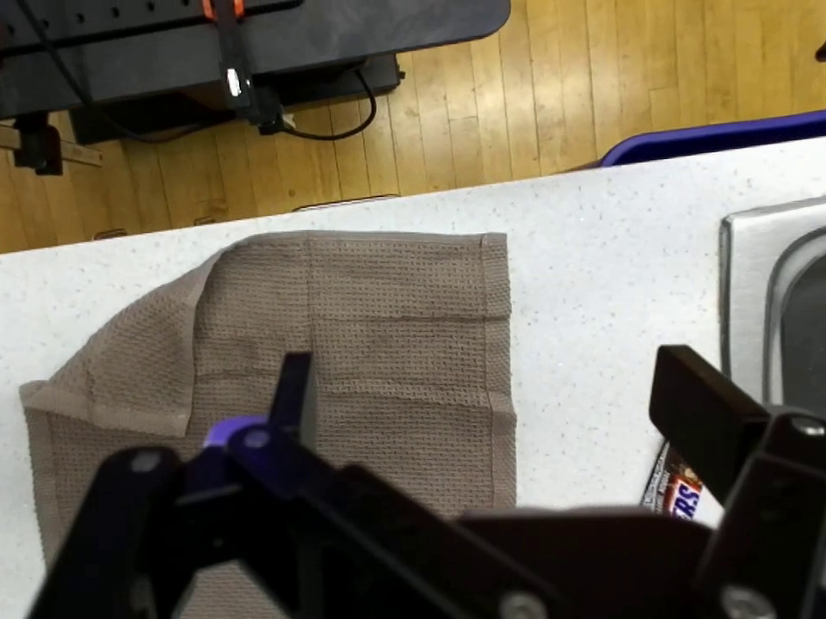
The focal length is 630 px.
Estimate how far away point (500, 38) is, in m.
1.23
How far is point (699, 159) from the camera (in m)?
0.43
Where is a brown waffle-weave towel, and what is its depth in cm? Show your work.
Pixel: (381, 299)
Edge pixels: (25, 412), (509, 358)
Apparent span = √((509 - 25)² + (412 - 358)²) = 487 px
Actual span ≈ 34.5 cm
Distance = focal length × actual span / apparent span = 630 × 34.5 / 487 = 44.6 cm
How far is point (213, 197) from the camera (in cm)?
126.6
